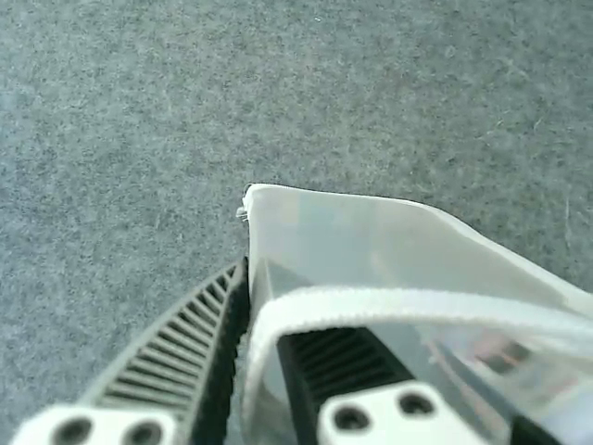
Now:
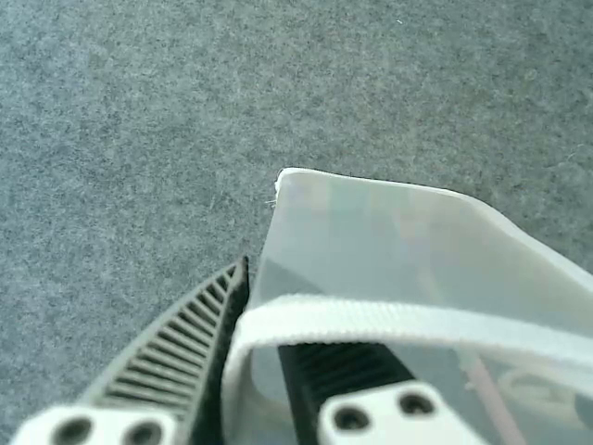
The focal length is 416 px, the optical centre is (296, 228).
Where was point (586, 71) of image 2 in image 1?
[504, 40]
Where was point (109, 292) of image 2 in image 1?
[66, 326]
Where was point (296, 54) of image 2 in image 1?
[220, 64]
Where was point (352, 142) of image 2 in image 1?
[287, 141]
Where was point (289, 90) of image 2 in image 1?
[219, 100]
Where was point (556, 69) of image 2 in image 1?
[474, 43]
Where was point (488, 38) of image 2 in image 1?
[405, 22]
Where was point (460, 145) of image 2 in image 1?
[392, 128]
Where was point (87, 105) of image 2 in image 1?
[20, 144]
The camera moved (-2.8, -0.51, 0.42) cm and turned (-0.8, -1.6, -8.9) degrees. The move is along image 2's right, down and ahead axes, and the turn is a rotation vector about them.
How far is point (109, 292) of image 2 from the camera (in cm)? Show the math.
In image 1: (66, 326)
Lens distortion: small
Without the rotation = (66, 326) rotated by (0.8, 1.6, 8.9) degrees = (70, 283)
Disparity in x = 70 - 109 = -39 px
Pixels from centre = 70 - 296 = -226 px
Depth = (focal length * move right - pixels from centre * move ahead) / disparity = (416 * (-2.8) - (-226) * 0.42) / (-39) = (-1164.8 - (-94.92)) / (-39) = -1069.88 / (-39) = 27.4 cm
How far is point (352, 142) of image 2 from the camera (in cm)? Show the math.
In image 1: (287, 141)
Lens distortion: small
Without the rotation = (287, 141) rotated by (0.8, 1.6, 8.9) degrees = (313, 135)
Disparity in x = 313 - 352 = -39 px
Pixels from centre = 313 - 296 = 17 px
Depth = (focal length * move right - pixels from centre * move ahead) / disparity = (416 * (-2.8) - 17 * 0.42) / (-39) = (-1164.8 - 7.14) / (-39) = -1171.94 / (-39) = 30.0 cm
